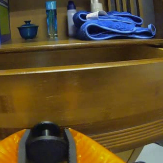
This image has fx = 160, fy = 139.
Q: Along the viewing direction, how far away is the drawer near [45, 97]? Round it.
A: 0.14m
Q: How far away from the viewer does the spot at [0, 5] sit? Round it.
A: 0.41m
Q: how far is the spot at [94, 126] from the drawer near [45, 97] in real life
Round it.
A: 0.06m
Q: depth from camera for the spot at [114, 122]
Round it.
A: 0.16m
Q: Work out how far the spot at [94, 126] is from the camera's viewpoint. Round it.
A: 0.16m
Q: Compute the norm of the vector from the spot at [0, 5] to the spot at [153, 46]. Round it.
A: 0.46m
